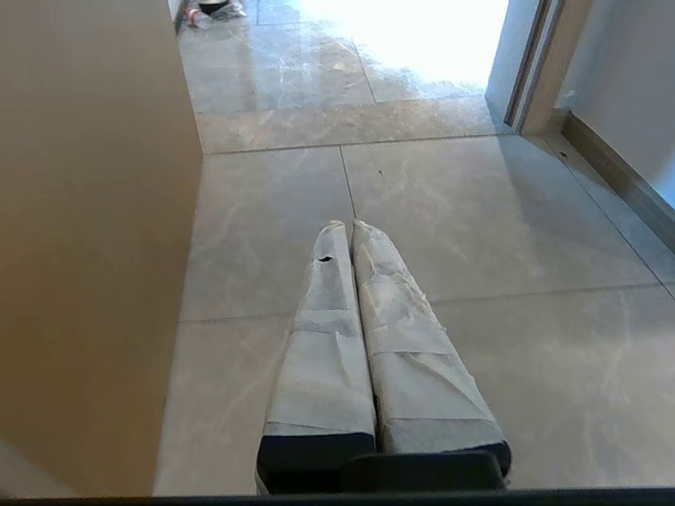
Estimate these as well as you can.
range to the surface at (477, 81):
169cm
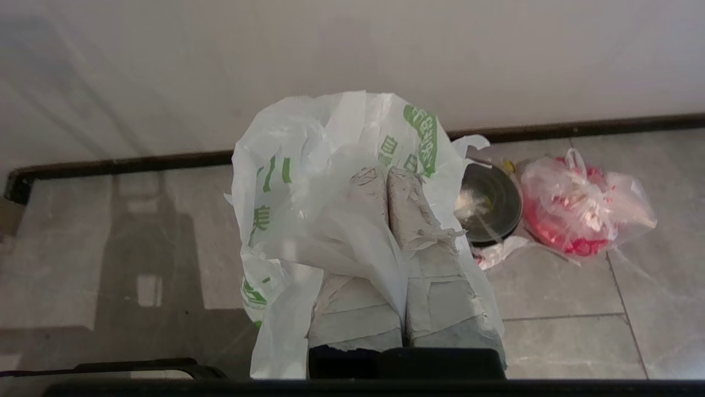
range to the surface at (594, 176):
63cm
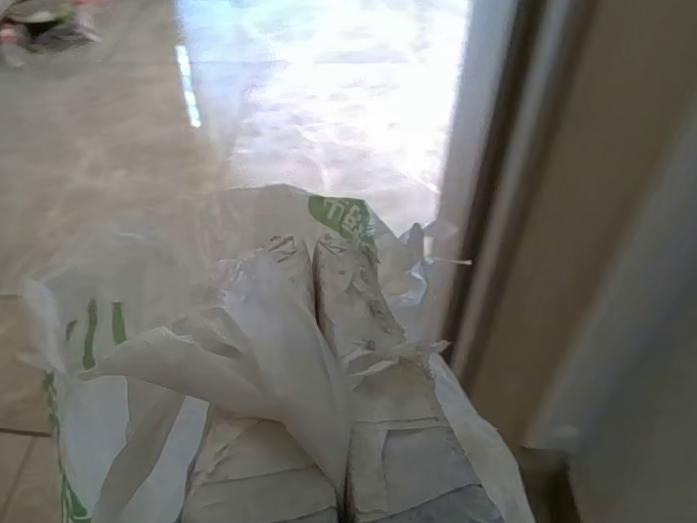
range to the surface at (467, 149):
58cm
